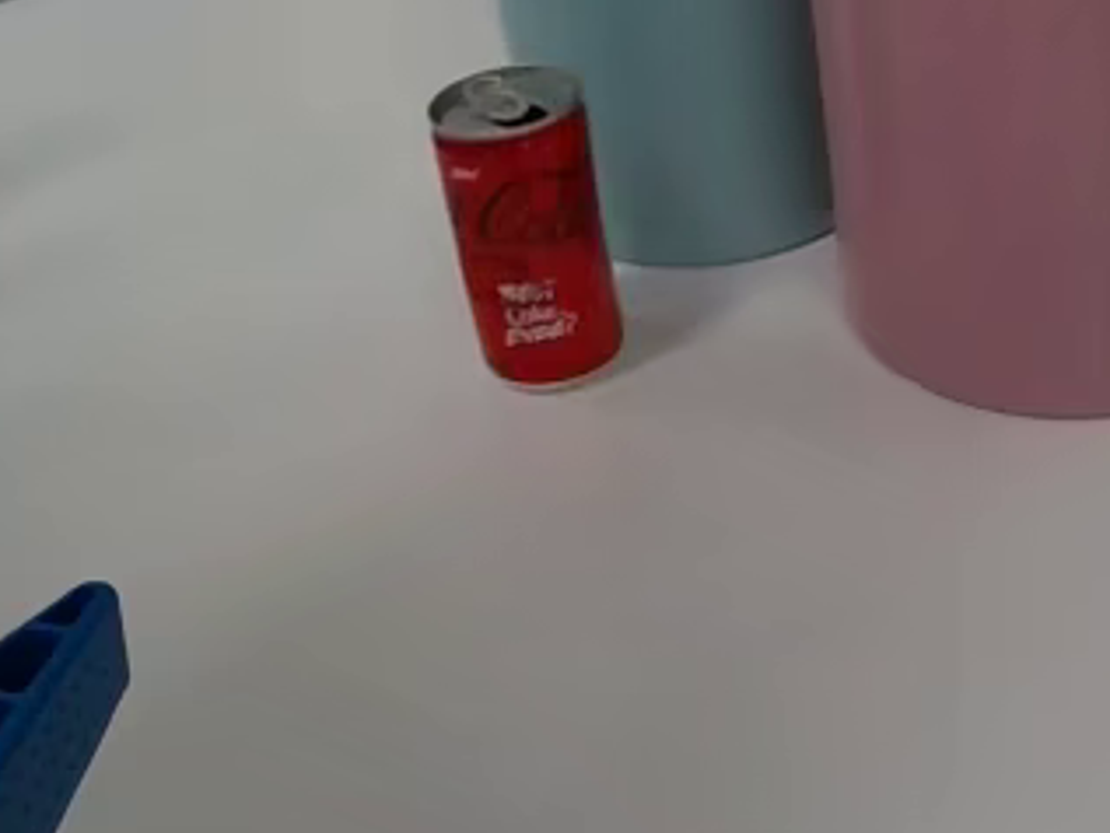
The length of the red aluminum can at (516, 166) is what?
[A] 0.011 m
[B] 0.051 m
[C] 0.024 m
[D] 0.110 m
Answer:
[D] 0.110 m
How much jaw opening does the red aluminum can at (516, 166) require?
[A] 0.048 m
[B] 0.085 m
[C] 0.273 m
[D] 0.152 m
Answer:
[A] 0.048 m
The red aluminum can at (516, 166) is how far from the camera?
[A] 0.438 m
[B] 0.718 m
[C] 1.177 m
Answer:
[A] 0.438 m
